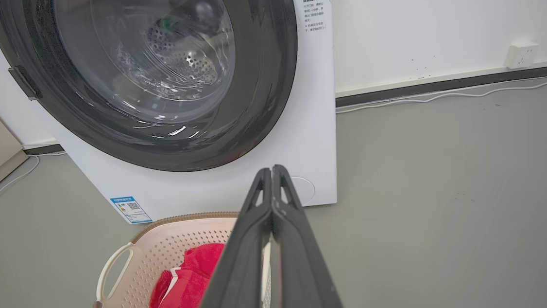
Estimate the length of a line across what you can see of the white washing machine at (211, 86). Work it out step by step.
Real size ~ 59.5 cm
Edge pixels: (23, 90), (333, 85)
Apparent size = sqrt((333 - 23)**2 + (90 - 85)**2) = 310 px
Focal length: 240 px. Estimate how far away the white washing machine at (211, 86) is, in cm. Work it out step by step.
Distance from the camera = focal length * real size / apparent size = 240 * 59.5 / 310 = 46.1 cm
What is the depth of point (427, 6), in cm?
88.1
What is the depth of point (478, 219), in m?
0.575
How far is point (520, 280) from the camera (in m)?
0.448
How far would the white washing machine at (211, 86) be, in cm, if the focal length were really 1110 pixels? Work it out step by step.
Distance from the camera = focal length * real size / apparent size = 1110 * 59.5 / 310 = 213.0 cm
